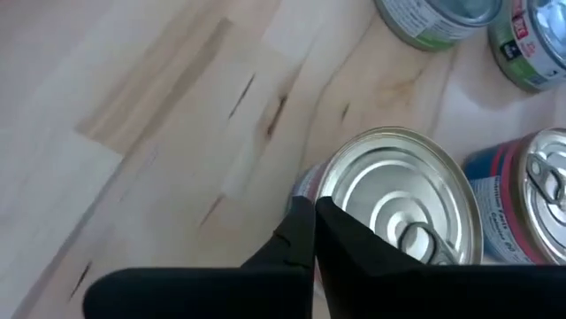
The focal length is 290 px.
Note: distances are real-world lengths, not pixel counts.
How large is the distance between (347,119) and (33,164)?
14.1 cm

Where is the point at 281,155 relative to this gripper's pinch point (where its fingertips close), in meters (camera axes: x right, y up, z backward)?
(-0.012, 0.022, -0.032)

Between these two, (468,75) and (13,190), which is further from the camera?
(468,75)

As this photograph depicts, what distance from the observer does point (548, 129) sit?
0.520 feet

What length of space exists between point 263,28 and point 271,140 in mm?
59

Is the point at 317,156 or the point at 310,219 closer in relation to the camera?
the point at 310,219

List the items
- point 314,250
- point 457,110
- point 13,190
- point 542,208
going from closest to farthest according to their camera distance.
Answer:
point 314,250, point 13,190, point 542,208, point 457,110

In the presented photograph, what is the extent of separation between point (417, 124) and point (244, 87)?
10.8cm

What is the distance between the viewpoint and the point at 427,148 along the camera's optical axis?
0.425ft

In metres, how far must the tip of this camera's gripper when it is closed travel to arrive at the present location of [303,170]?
0.038

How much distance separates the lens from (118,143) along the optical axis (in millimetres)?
117

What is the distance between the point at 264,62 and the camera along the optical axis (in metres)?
0.146

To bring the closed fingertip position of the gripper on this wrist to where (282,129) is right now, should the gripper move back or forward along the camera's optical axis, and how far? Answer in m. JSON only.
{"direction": "forward", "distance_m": 0.034}

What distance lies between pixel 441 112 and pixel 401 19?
6.4 cm

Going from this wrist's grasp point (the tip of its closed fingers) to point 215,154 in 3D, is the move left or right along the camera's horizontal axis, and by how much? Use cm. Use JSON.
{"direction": "left", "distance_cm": 4.2}

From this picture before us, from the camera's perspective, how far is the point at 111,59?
0.399 ft

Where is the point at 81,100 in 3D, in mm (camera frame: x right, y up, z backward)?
(-83, 25, -115)

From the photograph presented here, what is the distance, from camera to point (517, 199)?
15.3 cm

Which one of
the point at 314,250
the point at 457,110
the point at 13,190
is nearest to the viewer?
the point at 314,250

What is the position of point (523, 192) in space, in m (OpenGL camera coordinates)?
(0.127, -0.016, -0.150)

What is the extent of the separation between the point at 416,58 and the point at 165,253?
0.595 ft

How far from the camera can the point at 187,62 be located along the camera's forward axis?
0.435 ft

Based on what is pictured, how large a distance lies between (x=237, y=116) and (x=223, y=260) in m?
0.066

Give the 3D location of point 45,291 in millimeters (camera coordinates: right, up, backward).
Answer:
(-86, -46, -102)

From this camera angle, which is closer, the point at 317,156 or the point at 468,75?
the point at 317,156

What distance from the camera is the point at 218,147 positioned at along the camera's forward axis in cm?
13.1

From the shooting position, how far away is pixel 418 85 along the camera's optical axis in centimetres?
18.0
